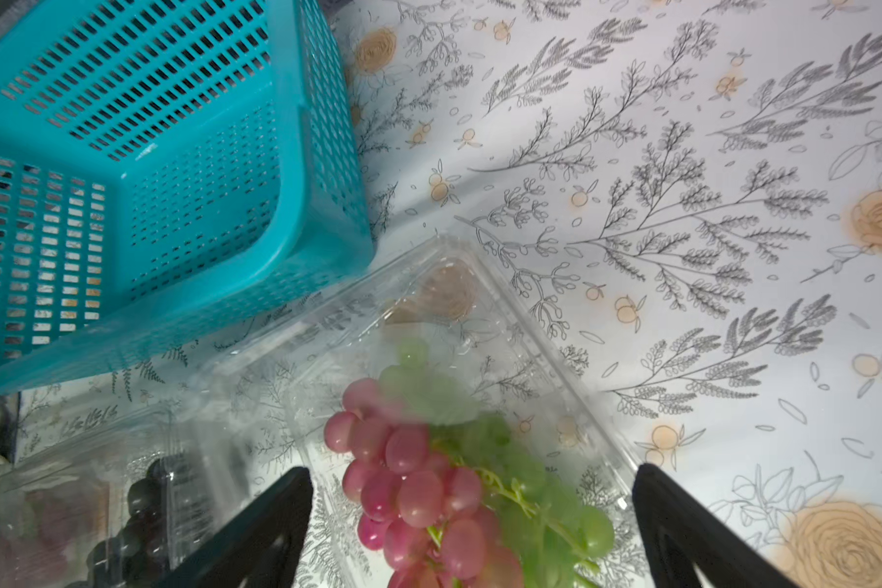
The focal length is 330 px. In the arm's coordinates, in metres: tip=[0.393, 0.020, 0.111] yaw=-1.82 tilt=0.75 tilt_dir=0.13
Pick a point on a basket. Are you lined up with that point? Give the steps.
Basket: at (197, 152)
Going straight down, the gripper lands at: (526, 432)
Gap right in the picture ≈ -0.309 m
Gap up in the picture ≈ 0.225 m
Picture right, in the arm's axes = (cos(yaw), sin(yaw)) = (cos(-1.82), sin(-1.82)) = (-0.247, -0.969)
Picture up, in the arm's axes = (-sin(yaw), cos(yaw)) = (0.969, -0.247)
Move = gap right · picture right + gap up · picture up = -0.309 · (-0.247, -0.969) + 0.225 · (0.969, -0.247) = (0.294, 0.244) m
Target = tip + move = (0.393, 0.020) + (0.294, 0.244) = (0.687, 0.264) m
Length of the move = √(0.294² + 0.244²) = 0.382 m
Lined up (within 0.02 m)? 0.382 ≥ 0.02, so no
